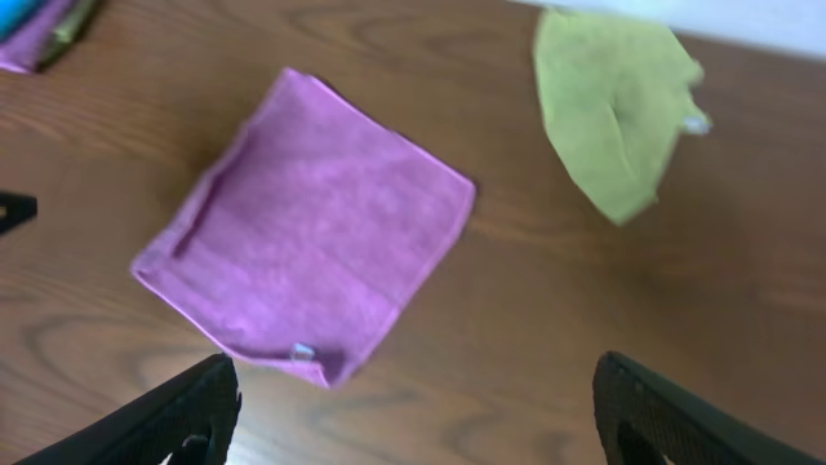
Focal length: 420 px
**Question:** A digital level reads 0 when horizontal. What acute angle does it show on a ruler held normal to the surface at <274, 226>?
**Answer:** 89 degrees

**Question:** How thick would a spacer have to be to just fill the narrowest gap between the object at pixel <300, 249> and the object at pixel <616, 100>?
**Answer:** 11.1 cm

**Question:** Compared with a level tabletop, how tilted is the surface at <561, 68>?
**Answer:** 8 degrees

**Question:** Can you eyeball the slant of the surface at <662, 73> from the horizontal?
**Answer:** 21 degrees

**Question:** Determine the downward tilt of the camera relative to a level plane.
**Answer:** 72 degrees

